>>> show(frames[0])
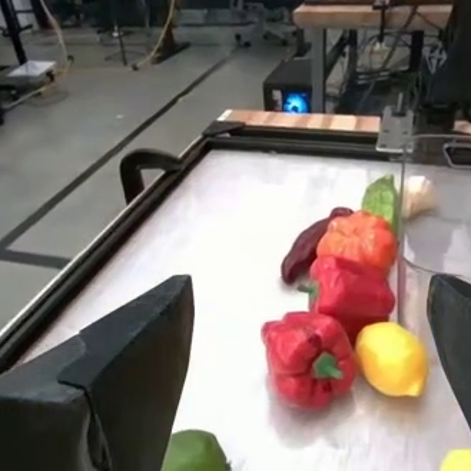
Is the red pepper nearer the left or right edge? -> Right.
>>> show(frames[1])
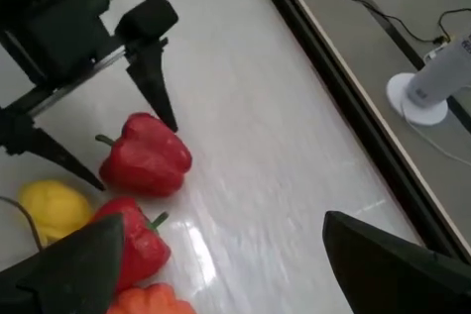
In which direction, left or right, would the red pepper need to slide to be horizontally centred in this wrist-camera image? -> Right.
